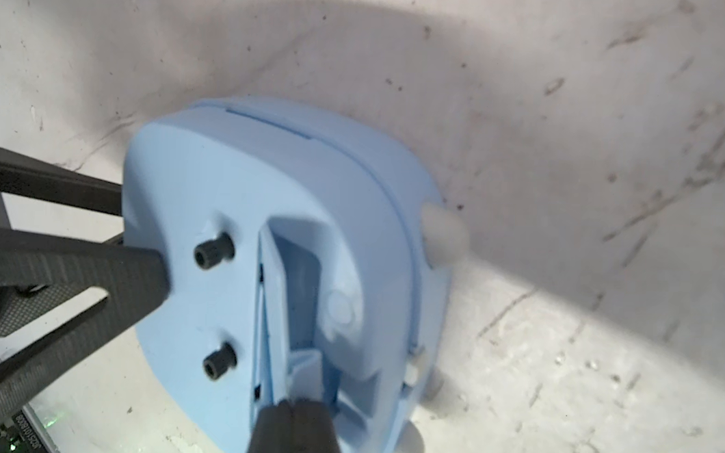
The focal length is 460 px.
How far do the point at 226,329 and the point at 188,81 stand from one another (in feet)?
0.284

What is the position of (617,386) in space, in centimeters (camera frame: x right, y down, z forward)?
(5.2, 3.0, 11.1)

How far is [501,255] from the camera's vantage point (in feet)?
0.377

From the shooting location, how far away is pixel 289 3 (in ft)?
0.399

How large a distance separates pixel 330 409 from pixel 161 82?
125 mm

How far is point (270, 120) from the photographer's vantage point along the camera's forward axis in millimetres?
108

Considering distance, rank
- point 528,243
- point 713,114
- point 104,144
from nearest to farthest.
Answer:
1. point 713,114
2. point 528,243
3. point 104,144

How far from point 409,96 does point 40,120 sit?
230mm

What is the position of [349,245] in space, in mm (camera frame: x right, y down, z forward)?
(-3, 3, 90)

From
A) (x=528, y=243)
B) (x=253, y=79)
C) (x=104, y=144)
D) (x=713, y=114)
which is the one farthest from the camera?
(x=104, y=144)

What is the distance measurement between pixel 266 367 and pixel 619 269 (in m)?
0.078

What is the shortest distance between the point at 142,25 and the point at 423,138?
0.392 ft

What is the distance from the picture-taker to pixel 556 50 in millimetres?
94

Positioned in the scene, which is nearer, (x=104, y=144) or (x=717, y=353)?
(x=717, y=353)

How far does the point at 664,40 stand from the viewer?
0.282 feet

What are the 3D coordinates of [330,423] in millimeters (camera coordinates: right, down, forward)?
(-7, 34, 91)

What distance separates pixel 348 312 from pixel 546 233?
0.153ft

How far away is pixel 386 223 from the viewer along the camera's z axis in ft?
0.321

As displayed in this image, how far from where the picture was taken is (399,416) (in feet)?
0.378

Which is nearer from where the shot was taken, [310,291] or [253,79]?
[310,291]

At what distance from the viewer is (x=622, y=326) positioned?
0.106 meters

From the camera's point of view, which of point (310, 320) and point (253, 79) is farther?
point (253, 79)

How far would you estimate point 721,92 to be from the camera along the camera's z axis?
85 mm
